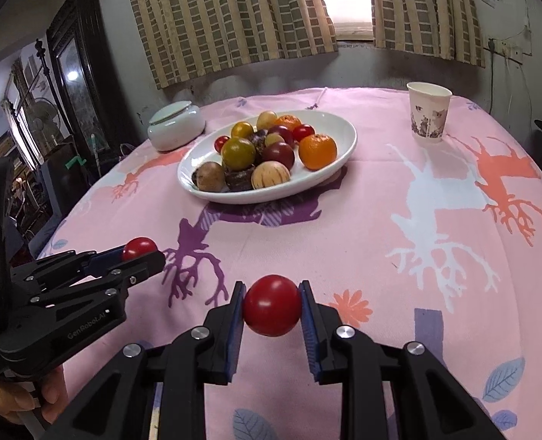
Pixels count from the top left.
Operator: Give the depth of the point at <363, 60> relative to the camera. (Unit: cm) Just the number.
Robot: 76.1
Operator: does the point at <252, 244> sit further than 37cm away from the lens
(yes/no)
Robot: no
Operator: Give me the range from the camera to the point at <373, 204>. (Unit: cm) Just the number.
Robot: 22.6
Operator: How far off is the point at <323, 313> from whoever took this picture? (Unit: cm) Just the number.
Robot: 8.9
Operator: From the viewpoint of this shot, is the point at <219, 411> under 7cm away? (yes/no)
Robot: no
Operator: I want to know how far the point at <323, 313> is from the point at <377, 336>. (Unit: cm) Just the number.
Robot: 8.0
